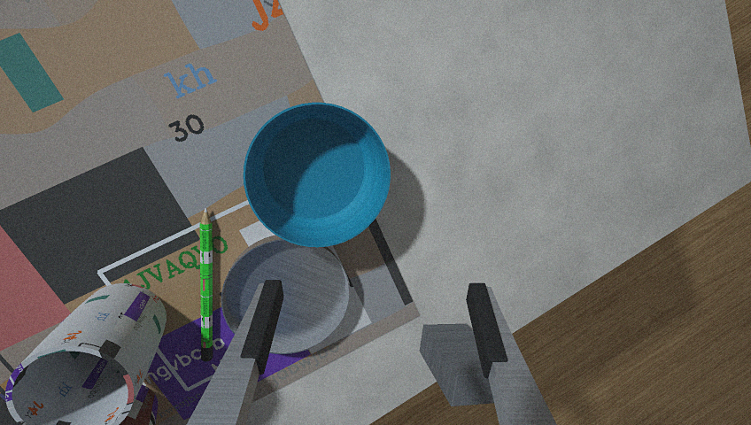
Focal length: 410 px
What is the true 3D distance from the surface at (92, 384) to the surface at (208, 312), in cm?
9

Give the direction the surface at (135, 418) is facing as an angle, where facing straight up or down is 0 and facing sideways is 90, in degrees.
81

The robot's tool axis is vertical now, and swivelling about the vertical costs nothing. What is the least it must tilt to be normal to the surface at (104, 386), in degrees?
89

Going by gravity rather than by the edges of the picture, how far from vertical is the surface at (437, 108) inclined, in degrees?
90

